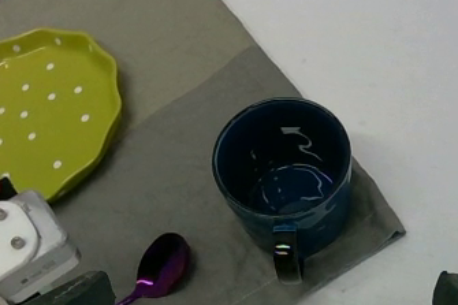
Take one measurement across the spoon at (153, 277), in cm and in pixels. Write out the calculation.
Physical size ≈ 2.8 cm
Opposite edges: (138, 269), (171, 288)
Size in pixels = √((171 − 138)² + (288 − 269)²) = 38 px
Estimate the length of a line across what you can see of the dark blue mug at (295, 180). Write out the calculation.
Physical size ≈ 10.9 cm
Opposite edges: (246, 108), (335, 238)
Size in pixels = √((335 − 246)² + (238 − 108)²) = 158 px
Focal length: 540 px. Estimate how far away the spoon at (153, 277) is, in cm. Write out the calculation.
Depth = focal length × physical size / size in pixels = 540 × 2.8 / 38 = 39.8 cm
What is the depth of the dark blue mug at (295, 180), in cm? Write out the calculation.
Depth = focal length × physical size / size in pixels = 540 × 10.9 / 158 = 37.3 cm
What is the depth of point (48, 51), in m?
0.522
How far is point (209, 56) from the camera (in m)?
0.490
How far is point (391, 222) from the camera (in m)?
0.393
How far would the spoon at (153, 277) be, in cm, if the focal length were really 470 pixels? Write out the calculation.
Depth = focal length × physical size / size in pixels = 470 × 2.8 / 38 = 34.6 cm
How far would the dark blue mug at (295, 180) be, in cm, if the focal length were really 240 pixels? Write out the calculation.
Depth = focal length × physical size / size in pixels = 240 × 10.9 / 158 = 16.6 cm
